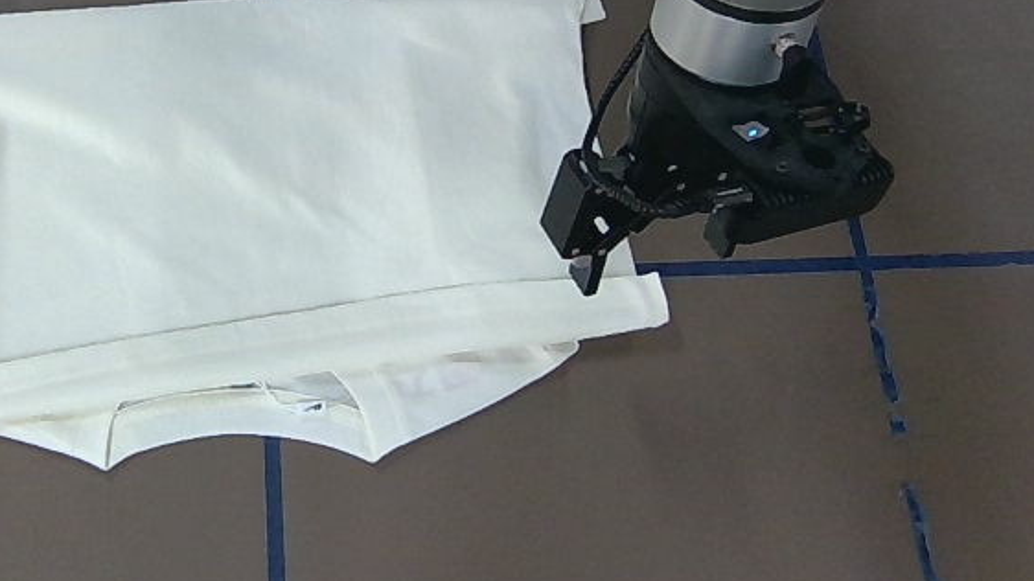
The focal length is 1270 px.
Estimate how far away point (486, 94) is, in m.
0.88
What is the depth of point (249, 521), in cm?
77.3
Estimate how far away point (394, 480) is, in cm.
78.2
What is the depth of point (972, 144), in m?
0.90
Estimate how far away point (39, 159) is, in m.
0.85
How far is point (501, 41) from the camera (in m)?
0.89
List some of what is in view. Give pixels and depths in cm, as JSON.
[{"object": "cream long-sleeve shirt", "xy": [111, 236], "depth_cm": 82.9}]
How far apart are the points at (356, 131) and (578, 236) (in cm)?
22.7
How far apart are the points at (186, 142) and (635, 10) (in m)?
0.34
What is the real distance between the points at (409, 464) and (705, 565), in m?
0.19
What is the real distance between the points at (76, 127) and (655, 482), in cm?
43.9
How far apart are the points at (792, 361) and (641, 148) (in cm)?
25.5
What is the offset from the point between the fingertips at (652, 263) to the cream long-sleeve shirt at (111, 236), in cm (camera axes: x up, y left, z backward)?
0.9, 33.5, -7.8
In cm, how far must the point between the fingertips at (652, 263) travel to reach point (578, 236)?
9.0
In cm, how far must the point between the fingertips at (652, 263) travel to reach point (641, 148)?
11.9
